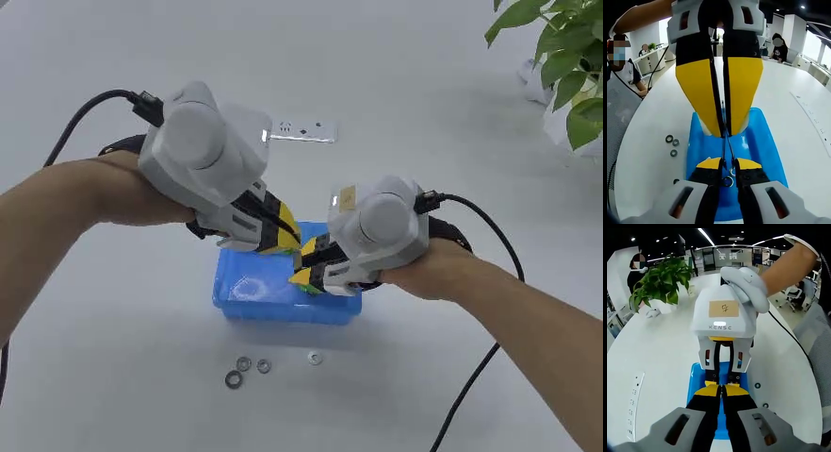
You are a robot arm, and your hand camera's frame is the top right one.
### Tell me the distance from the viewpoint to the small washer at 728,181.
12.8 centimeters

### What is the distance between the camera and the blue container at 766,154?
13.0 centimeters

### Is the gap between the camera and the point at 762,119 smaller than 7.9 centimeters? True or false?
false

